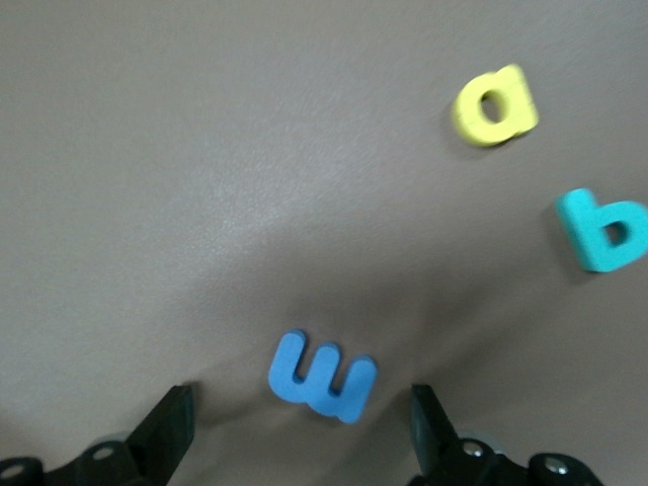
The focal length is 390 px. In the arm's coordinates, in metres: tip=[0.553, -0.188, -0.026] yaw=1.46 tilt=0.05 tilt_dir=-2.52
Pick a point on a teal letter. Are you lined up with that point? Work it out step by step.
Teal letter: at (585, 220)
Spot straight below the gripper: (302, 395)
Offset right in the picture ≈ 0.104 m
Offset up in the picture ≈ 0.072 m
Picture right, in the arm's axes = (cos(yaw), sin(yaw)) = (cos(1.46), sin(1.46)) = (0.111, 0.994)
Picture up, in the arm's axes = (-sin(yaw), cos(yaw)) = (-0.994, 0.111)
Move = offset right × picture right + offset up × picture up = 0.104 × (0.111, 0.994) + 0.072 × (-0.994, 0.111) = (-0.060, 0.111) m
Target = tip + move = (0.553, -0.188) + (-0.060, 0.111) = (0.493, -0.077) m
Length of the move = √((-0.060)² + 0.111²) = 0.126 m
Lined up (within 0.02 m)? 0.126 ≥ 0.02, so no
